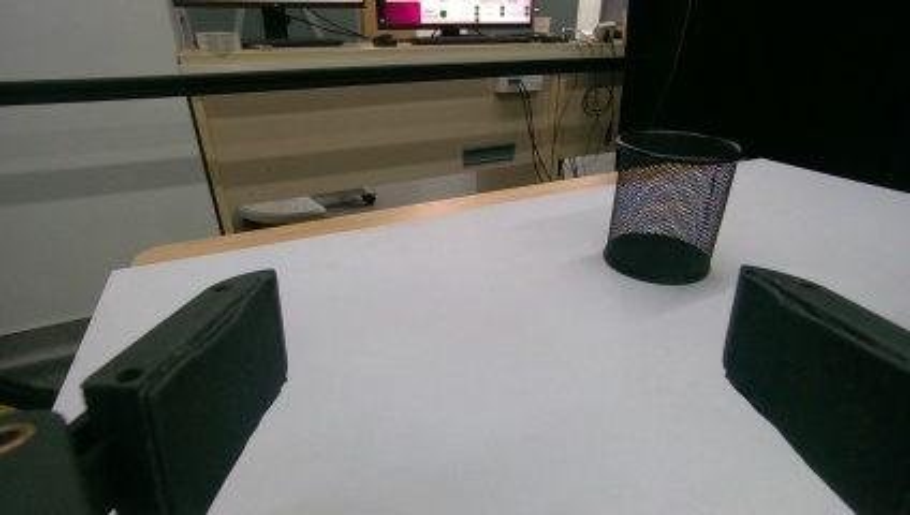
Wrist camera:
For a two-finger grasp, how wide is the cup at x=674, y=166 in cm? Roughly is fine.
8cm.

